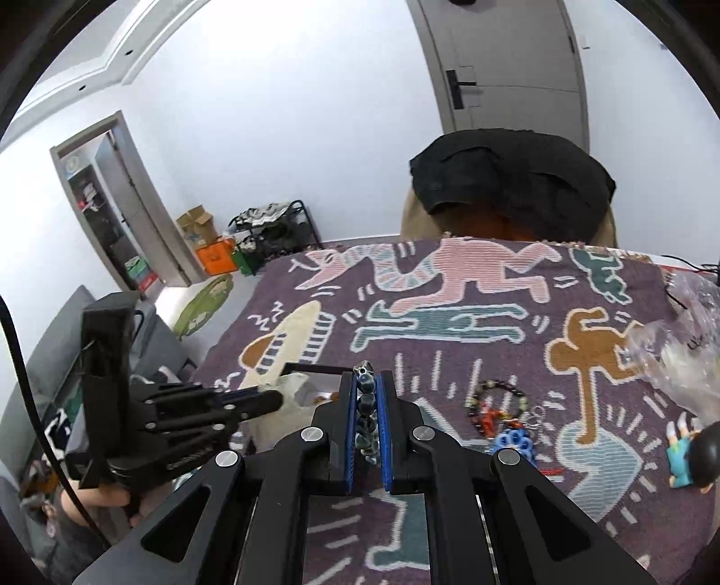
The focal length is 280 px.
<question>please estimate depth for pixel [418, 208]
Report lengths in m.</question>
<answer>0.595</answer>
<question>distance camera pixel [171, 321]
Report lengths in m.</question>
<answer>2.135</answer>
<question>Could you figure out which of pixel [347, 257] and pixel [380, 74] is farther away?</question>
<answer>pixel [380, 74]</answer>
